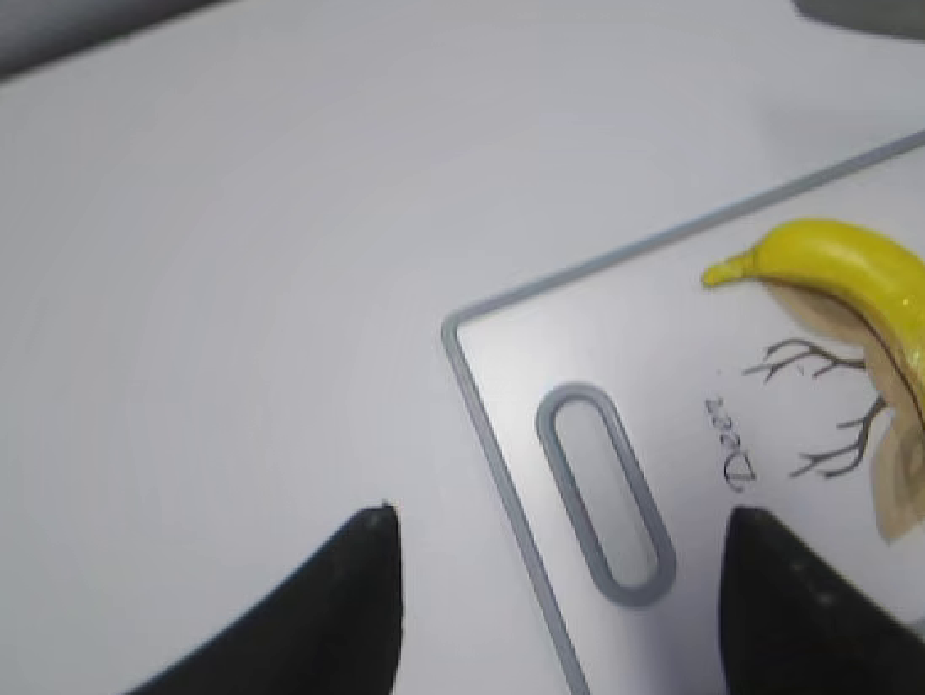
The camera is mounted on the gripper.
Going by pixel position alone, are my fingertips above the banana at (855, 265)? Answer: No
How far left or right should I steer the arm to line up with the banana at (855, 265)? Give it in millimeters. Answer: Right: 135 mm
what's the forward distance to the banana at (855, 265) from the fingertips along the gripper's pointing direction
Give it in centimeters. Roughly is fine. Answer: 26 cm
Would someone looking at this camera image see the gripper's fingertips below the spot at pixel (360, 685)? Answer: No
